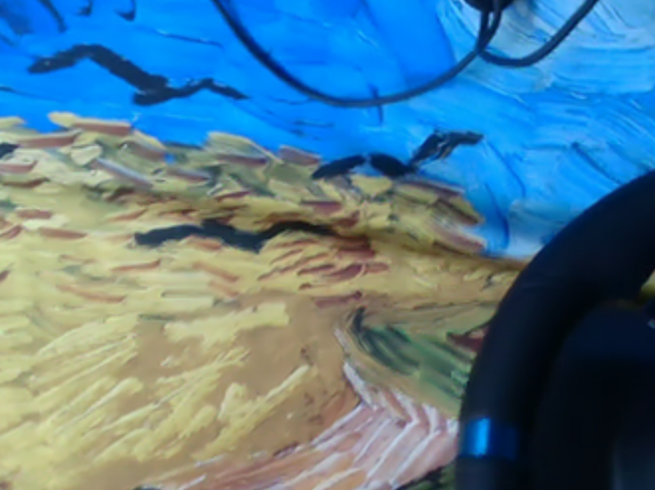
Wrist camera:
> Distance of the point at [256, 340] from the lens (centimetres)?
From where the picture was taken, the point at [256, 340] is about 53.3 centimetres away.
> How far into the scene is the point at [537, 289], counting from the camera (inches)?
Relative to the camera, the point at [537, 289] sits at a depth of 13.7 inches.
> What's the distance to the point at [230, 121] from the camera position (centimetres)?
From where the picture was taken, the point at [230, 121] is about 48.1 centimetres away.
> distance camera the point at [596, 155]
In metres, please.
The point at [596, 155] is at a depth of 0.435 metres.
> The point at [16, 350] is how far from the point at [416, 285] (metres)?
The straight-line distance between the point at [416, 285] and the point at [16, 350] is 0.264 metres.
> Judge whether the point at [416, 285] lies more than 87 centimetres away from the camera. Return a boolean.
False
